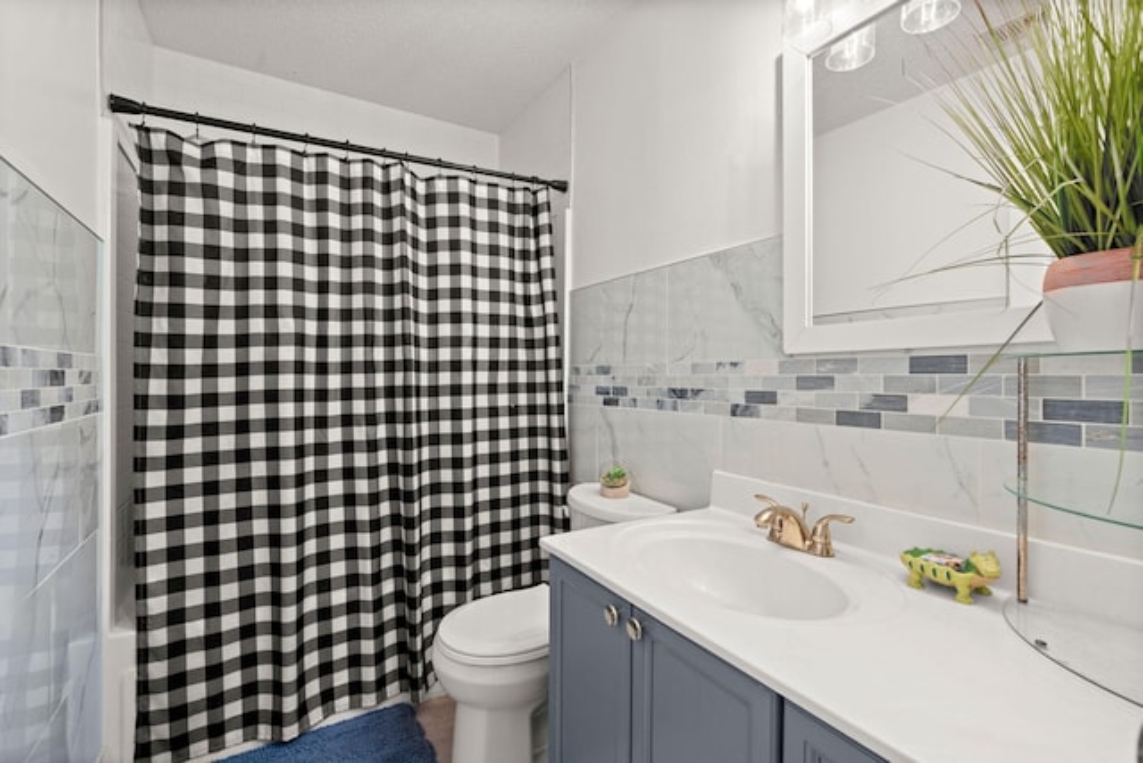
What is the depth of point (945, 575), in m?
0.900
